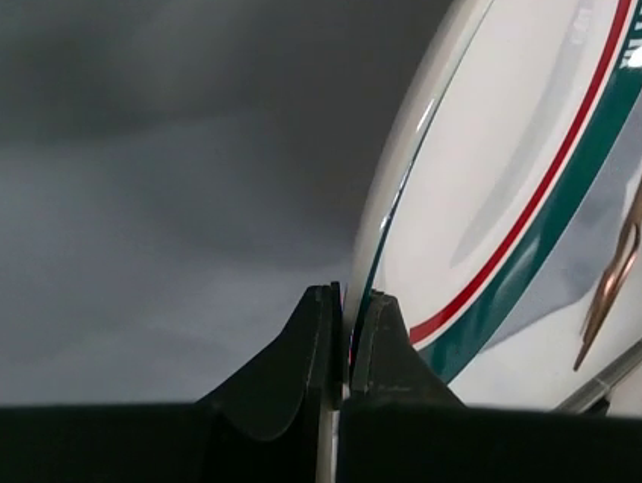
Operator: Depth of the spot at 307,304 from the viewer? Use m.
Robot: 0.132 m
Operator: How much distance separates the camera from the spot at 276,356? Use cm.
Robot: 10.1 cm
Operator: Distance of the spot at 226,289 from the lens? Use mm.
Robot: 210 mm
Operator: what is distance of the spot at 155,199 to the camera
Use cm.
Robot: 17.6 cm
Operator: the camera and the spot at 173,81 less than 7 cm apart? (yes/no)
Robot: no
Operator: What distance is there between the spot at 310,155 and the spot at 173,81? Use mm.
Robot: 56 mm
